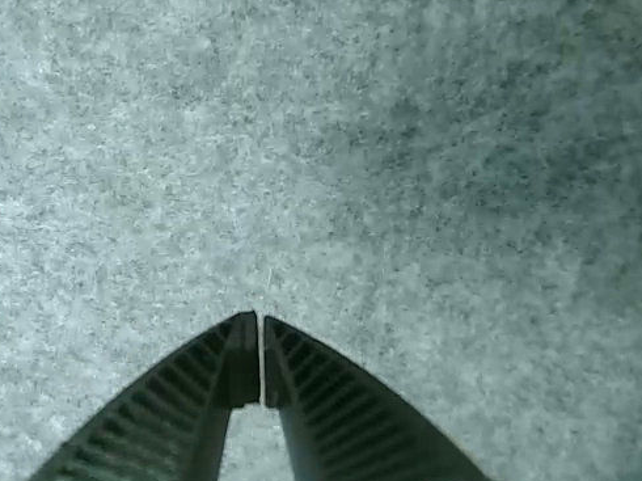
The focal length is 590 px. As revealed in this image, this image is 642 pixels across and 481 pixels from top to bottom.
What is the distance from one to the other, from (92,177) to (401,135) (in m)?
0.092

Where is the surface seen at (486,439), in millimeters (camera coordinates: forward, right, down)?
(177, 48, 58)

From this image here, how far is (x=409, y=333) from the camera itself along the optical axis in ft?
0.575

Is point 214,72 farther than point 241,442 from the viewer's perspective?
No

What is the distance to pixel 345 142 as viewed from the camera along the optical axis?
0.164 meters

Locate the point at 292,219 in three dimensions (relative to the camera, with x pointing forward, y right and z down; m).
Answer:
(0.171, -0.008, -0.006)

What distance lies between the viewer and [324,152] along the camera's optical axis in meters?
0.166

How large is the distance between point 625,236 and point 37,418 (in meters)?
0.190

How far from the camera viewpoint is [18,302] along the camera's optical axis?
18.8 centimetres

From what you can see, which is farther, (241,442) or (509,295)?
(241,442)

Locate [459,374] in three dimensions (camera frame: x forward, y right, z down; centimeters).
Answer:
(17.5, 4.0, 3.9)

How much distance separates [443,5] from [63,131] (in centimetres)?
11.4

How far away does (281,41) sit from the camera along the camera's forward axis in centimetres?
16.0

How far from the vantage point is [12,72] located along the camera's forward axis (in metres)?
0.171

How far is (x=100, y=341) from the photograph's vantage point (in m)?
0.188

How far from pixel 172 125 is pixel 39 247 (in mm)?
59

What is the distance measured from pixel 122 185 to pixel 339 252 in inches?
2.68

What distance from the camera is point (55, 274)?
0.184 metres

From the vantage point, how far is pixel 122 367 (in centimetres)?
18.9

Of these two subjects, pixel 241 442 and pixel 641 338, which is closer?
pixel 641 338

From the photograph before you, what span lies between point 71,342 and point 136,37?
9.8cm
